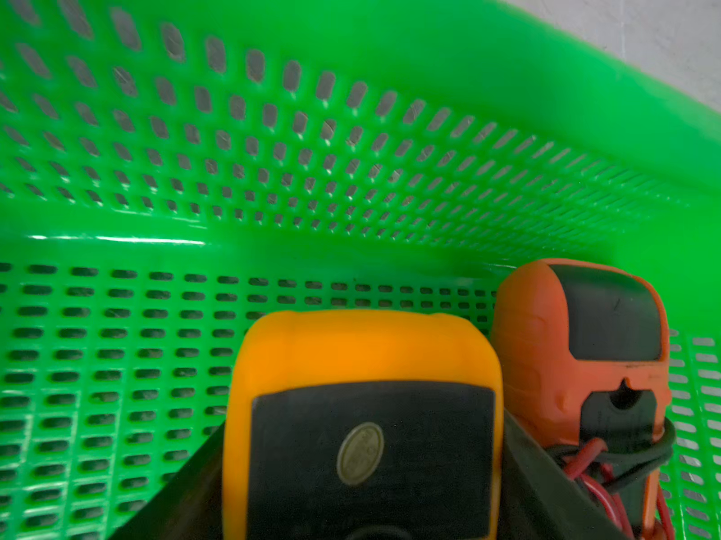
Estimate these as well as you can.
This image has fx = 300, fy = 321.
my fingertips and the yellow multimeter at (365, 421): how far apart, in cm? about 3.3 centimetres
